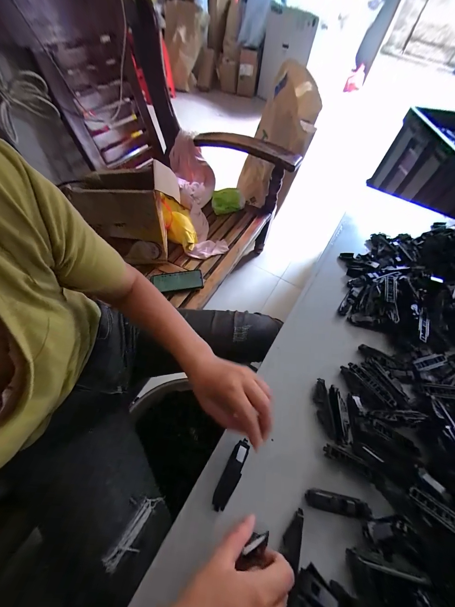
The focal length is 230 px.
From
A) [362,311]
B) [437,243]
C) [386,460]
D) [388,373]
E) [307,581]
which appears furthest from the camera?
[437,243]

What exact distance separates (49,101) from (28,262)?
740mm

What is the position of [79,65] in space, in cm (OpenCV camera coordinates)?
(-42.3, -67.9, 64.5)

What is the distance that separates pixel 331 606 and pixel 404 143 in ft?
4.380

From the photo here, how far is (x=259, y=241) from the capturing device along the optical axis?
1257 mm

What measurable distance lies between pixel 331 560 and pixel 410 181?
1250 mm

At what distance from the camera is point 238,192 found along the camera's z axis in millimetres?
973

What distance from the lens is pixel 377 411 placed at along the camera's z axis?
33.4cm

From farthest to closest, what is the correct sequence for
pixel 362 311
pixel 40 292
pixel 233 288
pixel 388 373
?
pixel 233 288, pixel 362 311, pixel 388 373, pixel 40 292

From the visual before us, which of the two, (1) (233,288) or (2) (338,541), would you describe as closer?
(2) (338,541)

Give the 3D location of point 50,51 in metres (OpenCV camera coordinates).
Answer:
(-0.493, -0.702, 0.632)

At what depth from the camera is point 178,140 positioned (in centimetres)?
102.0

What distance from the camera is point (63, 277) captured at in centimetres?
25.0

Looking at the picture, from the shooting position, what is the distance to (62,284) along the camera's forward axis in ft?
0.835

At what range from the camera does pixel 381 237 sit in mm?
554

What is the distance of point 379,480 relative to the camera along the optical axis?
28.9 centimetres

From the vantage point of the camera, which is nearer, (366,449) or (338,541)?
(338,541)

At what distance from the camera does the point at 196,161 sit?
109.1 centimetres

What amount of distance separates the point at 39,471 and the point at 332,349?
0.506 m

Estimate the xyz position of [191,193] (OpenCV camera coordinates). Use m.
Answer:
(-0.168, -0.517, 1.062)

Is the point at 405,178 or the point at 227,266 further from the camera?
the point at 405,178

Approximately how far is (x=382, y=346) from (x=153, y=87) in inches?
47.50

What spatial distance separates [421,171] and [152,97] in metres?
1.138
